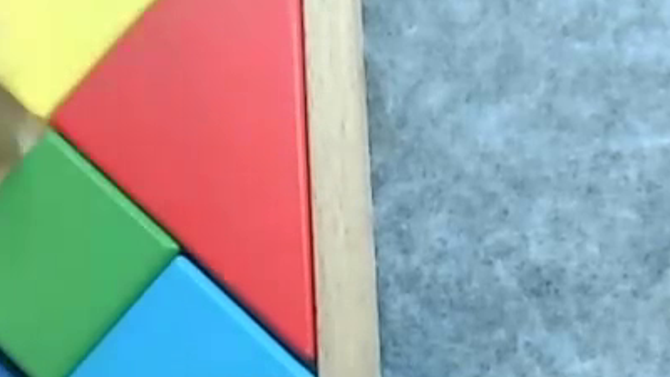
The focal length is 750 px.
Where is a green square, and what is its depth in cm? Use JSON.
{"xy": [52, 255], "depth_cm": 13.9}
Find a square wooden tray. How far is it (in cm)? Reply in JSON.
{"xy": [340, 129], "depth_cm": 13.8}
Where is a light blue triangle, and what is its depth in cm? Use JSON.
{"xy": [186, 342], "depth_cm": 13.6}
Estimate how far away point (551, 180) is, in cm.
14.3
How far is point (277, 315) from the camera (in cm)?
13.5
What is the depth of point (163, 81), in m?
0.141
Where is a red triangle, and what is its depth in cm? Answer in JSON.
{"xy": [203, 129], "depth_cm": 13.9}
